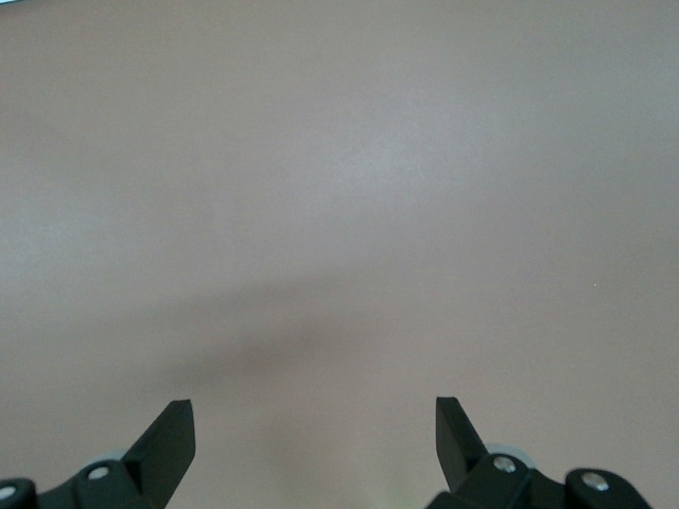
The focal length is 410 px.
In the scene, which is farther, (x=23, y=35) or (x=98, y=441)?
(x=98, y=441)

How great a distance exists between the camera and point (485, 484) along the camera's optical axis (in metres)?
0.100

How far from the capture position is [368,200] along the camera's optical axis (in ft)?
2.087

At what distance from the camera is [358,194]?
63.5 centimetres

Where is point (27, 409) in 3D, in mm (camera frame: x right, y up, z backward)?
(-519, -253, -670)

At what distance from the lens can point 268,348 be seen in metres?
0.657

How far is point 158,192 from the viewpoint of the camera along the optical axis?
631mm

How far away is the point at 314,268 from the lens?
0.644 metres

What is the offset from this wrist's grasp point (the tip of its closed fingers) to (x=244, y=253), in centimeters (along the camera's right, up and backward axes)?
(-14.2, 6.3, -47.8)

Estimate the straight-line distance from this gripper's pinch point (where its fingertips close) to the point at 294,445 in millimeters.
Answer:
575

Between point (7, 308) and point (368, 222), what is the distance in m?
0.593

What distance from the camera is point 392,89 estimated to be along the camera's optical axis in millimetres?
617

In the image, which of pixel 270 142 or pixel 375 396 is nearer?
pixel 270 142

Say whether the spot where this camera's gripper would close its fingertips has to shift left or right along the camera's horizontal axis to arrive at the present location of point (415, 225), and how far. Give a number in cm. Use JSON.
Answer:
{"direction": "right", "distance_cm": 12.4}

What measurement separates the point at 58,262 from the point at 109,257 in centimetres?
8.2

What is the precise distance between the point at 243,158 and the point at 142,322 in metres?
0.307

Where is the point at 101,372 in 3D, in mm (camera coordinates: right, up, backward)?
(-391, -190, -661)

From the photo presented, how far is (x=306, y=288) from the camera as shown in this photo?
0.647 m

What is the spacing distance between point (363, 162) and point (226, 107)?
0.223 m

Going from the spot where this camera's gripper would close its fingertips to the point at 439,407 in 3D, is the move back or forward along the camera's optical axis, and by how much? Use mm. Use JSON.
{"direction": "back", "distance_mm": 19}

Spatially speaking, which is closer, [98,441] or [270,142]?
[270,142]

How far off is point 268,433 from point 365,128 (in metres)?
0.512

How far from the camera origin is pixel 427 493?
68.1 centimetres

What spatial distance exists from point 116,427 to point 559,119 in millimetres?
862

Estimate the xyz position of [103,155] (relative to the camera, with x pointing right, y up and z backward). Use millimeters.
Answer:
(-366, 155, -624)
